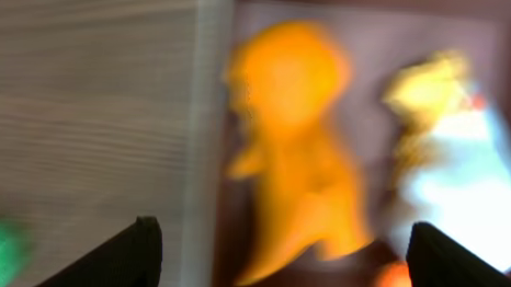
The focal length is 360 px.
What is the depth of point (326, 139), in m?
0.202
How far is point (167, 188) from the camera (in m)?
0.253
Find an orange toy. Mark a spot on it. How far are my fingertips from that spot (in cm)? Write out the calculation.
Where the fingertips would meet: pixel (284, 234), depth ≈ 9.5 cm
Orange toy: pixel (287, 79), depth ≈ 18.8 cm
Forward = object depth - fingertip depth = 18.8 - 9.5 = 9.3 cm
Right of the fingertips ≈ 0.1 cm
Down from the fingertips ≈ -4.9 cm
Distance = sqrt(forward^2 + right^2 + down^2) = sqrt(9.3^2 + 0.1^2 + (-4.9)^2) = 10.5 cm
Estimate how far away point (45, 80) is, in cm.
24.8
